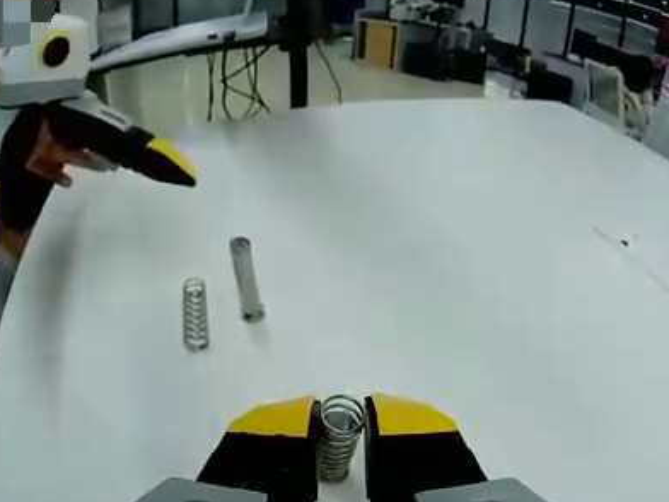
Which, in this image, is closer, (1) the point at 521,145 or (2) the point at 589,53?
(1) the point at 521,145

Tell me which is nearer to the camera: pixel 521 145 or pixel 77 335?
pixel 77 335

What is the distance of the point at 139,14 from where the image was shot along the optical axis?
4.02m

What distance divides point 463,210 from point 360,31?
5.47 m

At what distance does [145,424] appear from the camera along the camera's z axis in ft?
0.52

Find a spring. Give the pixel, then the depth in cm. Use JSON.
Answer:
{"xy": [342, 436], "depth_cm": 11.3}

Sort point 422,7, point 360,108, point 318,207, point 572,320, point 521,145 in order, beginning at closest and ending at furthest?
point 572,320 → point 318,207 → point 521,145 → point 360,108 → point 422,7

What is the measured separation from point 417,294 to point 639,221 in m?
0.36

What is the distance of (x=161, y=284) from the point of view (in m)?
0.24

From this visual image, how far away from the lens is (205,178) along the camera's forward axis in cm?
37.9

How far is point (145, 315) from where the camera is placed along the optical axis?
0.721 feet

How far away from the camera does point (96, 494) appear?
12.0 centimetres

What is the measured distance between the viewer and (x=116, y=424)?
0.15 metres

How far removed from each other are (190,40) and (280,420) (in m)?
0.47

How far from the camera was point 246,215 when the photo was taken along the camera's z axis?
31.8 centimetres

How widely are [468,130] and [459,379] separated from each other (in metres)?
0.47

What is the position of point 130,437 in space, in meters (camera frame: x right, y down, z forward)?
(-0.107, 0.100, 0.150)

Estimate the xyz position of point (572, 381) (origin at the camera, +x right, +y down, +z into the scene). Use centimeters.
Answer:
(15.1, 8.4, 18.3)
